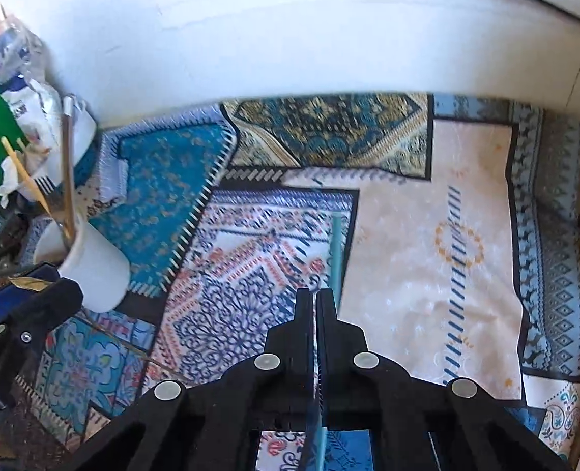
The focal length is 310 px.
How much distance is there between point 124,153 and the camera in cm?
44.5

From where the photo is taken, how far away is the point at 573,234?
0.742 ft

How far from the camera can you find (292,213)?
0.32 m

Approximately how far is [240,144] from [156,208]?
0.14m

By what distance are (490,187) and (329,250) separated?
0.19 meters

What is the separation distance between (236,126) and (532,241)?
1.212 ft

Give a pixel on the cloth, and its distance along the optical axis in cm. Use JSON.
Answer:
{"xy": [443, 242], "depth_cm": 25.9}

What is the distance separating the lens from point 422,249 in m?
0.26

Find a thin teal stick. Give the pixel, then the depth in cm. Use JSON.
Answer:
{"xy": [335, 251], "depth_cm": 28.2}

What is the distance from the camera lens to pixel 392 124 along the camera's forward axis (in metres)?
0.31

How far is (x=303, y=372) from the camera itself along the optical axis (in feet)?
0.25

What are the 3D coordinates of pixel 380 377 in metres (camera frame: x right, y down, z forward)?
(0.023, 0.037, 0.073)

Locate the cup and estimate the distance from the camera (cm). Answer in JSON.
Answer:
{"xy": [87, 265], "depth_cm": 26.6}

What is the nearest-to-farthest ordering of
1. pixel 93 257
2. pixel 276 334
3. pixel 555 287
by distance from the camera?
pixel 276 334 < pixel 555 287 < pixel 93 257

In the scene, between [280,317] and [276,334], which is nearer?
[276,334]

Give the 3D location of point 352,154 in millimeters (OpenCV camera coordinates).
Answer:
(71, -92, 345)

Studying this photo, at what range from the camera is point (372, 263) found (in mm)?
272

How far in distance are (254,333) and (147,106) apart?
0.36 metres

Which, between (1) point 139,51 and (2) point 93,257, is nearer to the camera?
(2) point 93,257

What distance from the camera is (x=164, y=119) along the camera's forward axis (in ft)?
1.27
